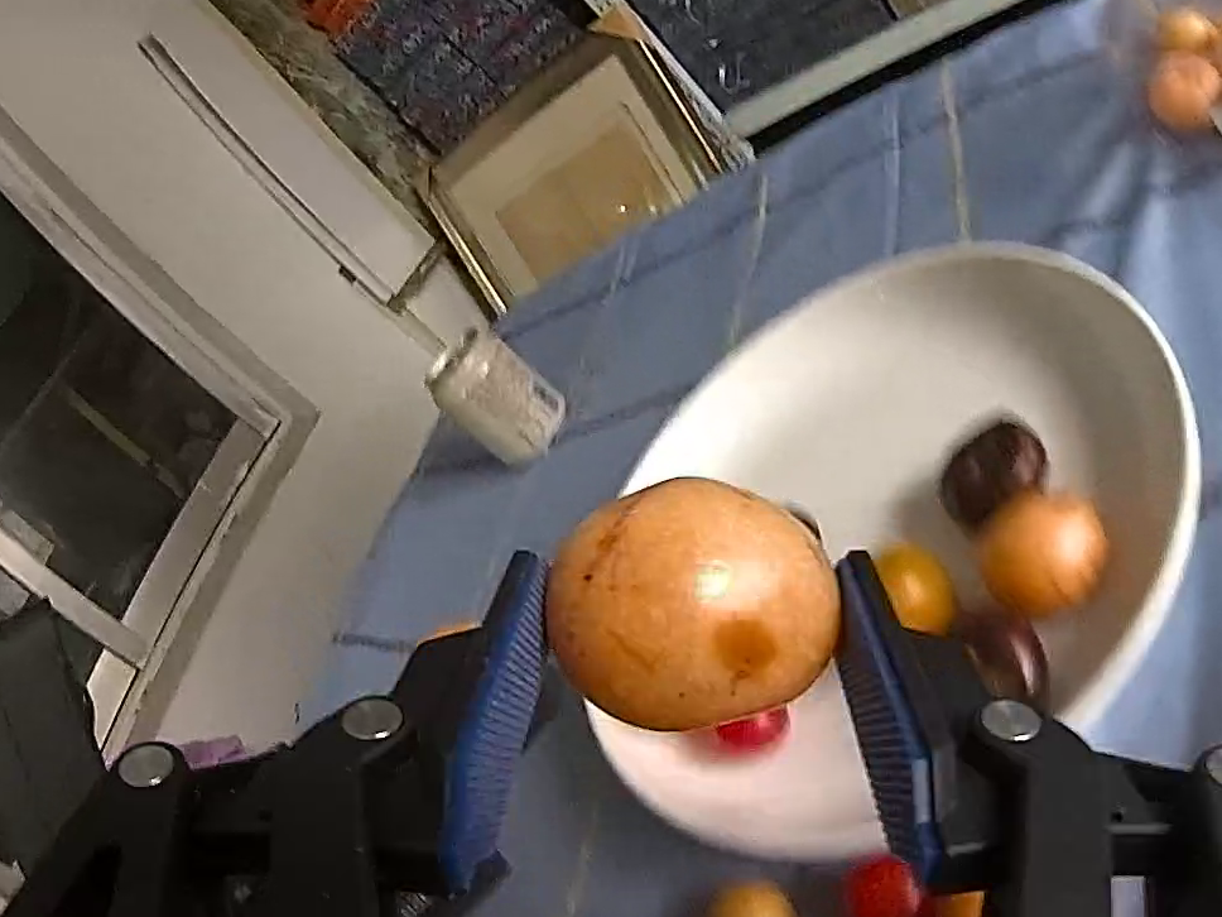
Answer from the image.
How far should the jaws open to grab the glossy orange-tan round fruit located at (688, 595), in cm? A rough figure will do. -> 4
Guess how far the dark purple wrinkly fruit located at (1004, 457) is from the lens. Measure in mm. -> 243
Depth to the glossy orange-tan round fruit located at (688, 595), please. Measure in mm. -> 103
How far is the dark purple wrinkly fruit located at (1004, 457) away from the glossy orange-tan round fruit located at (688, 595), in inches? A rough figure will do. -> 7
